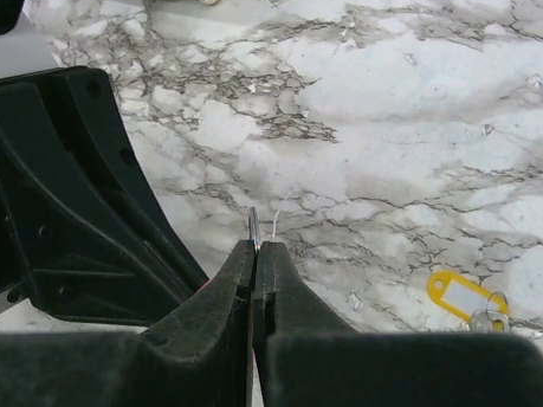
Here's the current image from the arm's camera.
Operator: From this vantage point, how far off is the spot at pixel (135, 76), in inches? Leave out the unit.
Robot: 17
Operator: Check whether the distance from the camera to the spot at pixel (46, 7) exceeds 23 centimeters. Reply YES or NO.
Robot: YES
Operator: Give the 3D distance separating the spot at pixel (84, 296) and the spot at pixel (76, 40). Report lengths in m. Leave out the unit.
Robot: 0.38
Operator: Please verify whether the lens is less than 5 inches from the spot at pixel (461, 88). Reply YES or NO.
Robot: NO
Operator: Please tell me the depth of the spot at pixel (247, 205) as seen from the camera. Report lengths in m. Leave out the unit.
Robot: 0.35
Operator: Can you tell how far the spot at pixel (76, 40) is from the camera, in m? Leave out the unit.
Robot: 0.49
